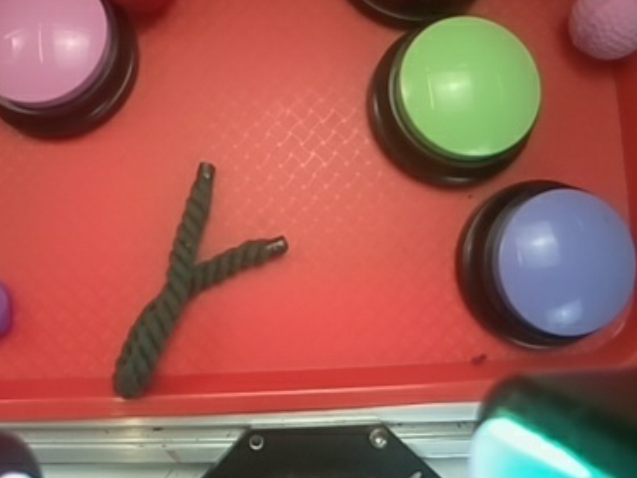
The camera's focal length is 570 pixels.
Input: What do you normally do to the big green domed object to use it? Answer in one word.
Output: press
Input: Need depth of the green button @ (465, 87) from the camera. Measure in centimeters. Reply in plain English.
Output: Estimated at 26.6 cm.
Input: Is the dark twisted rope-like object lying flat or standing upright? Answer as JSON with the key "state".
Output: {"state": "lying flat"}
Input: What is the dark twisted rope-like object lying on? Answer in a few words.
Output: a red tray
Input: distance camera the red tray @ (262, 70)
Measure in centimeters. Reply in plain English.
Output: Around 29.9 cm.
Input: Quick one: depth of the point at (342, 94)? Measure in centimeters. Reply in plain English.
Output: 30.1 cm or so.
